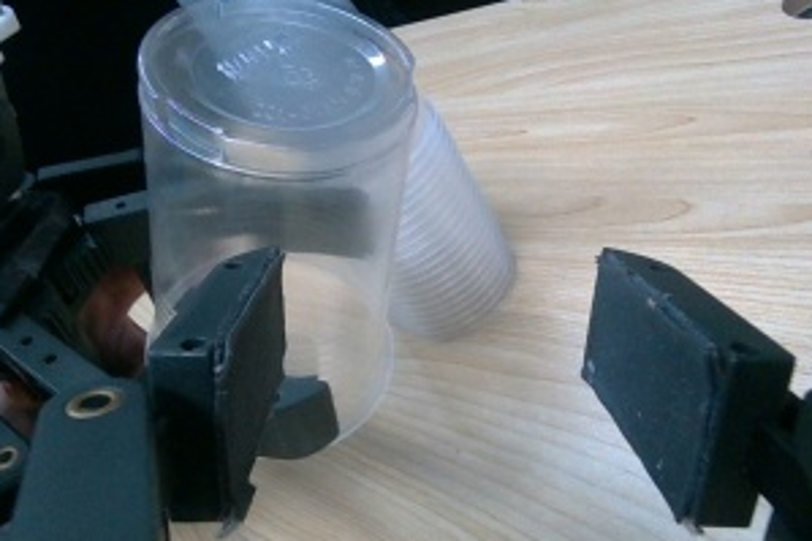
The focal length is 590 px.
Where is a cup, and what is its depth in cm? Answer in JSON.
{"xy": [278, 93], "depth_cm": 10.4}
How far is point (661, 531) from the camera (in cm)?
18.1
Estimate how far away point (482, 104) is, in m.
0.422
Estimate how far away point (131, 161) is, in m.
0.188
